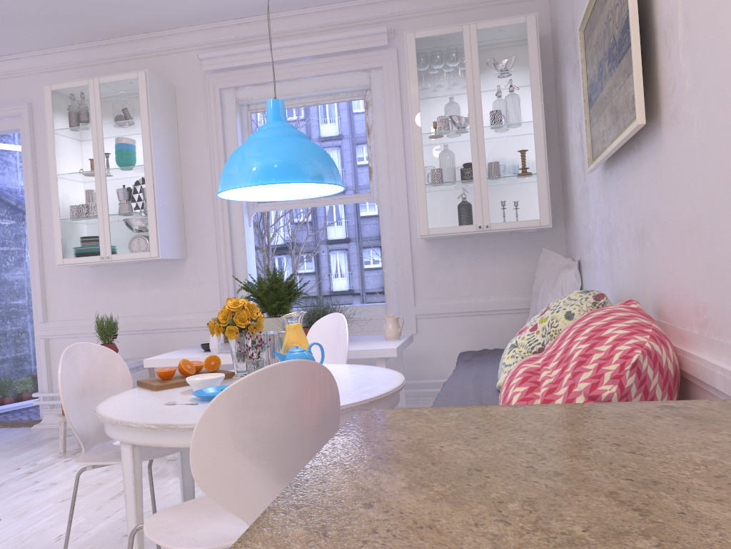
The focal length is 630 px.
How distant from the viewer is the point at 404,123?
4427 millimetres

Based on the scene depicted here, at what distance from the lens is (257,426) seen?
1439 mm

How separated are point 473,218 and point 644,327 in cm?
235

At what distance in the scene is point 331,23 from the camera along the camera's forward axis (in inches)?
177

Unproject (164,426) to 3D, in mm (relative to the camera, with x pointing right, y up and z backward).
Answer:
(-597, -451, -1882)

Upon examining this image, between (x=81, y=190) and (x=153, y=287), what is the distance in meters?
0.86

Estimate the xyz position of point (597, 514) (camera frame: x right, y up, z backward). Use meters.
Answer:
(0.17, -0.18, -0.48)

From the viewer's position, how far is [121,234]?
4432 mm

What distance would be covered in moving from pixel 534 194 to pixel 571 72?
2.46 ft

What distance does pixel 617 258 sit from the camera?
100 inches

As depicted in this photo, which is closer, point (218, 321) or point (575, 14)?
point (218, 321)

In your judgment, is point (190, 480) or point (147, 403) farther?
point (190, 480)

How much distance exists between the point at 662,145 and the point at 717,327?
0.60 meters

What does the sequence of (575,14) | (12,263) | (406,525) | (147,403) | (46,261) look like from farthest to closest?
(12,263) → (46,261) → (575,14) → (147,403) → (406,525)

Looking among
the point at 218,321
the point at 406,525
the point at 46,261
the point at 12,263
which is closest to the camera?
the point at 406,525

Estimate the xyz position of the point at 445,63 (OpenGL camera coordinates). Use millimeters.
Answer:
(500, 1320, -3976)

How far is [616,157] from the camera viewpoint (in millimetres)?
2435

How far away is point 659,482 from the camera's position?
532 millimetres

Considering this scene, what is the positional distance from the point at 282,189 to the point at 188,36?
2336mm

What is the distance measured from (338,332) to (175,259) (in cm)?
208

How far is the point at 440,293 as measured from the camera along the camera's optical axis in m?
4.40

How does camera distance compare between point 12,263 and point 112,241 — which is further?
point 12,263

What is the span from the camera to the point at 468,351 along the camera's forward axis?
412 cm
